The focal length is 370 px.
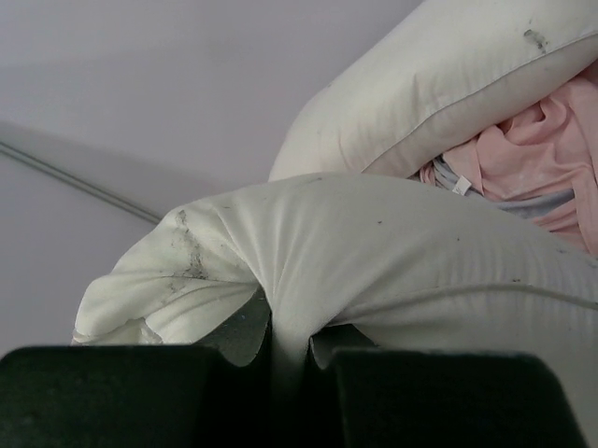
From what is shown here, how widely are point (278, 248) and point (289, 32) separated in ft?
2.43

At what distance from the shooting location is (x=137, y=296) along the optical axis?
134 mm

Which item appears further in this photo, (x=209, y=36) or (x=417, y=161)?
(x=209, y=36)

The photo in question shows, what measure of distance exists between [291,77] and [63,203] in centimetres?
78.0

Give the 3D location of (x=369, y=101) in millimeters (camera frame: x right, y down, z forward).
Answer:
(103, -184, 532)

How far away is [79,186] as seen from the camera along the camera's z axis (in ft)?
3.69

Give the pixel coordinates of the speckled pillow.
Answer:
(402,253)

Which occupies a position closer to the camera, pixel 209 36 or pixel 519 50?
pixel 519 50

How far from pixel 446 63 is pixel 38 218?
3.572 ft

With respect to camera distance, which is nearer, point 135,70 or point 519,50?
point 519,50

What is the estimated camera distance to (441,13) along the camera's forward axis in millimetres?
477

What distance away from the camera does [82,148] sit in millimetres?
1022

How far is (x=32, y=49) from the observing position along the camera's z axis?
0.79m

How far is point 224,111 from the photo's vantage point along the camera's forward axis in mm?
898

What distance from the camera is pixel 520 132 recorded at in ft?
1.57

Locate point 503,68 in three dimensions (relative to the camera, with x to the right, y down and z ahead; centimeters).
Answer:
(24.0, -18.6, 42.5)

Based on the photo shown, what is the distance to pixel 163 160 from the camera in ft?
3.44

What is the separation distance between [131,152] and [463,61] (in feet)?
2.94
